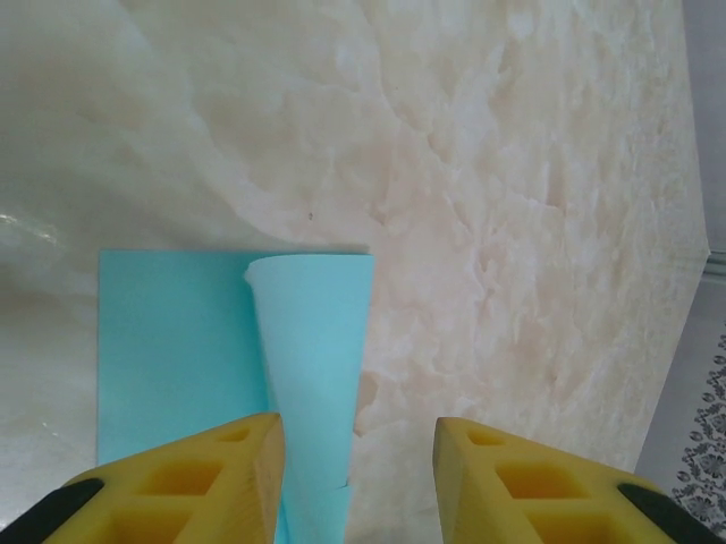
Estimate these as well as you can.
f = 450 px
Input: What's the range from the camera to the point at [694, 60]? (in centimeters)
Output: 44
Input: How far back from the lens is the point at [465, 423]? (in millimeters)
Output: 86
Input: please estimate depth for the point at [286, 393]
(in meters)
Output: 0.17
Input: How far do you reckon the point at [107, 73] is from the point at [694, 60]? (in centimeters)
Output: 54
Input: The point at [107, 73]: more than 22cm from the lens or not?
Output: no
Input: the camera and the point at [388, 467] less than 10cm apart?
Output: no
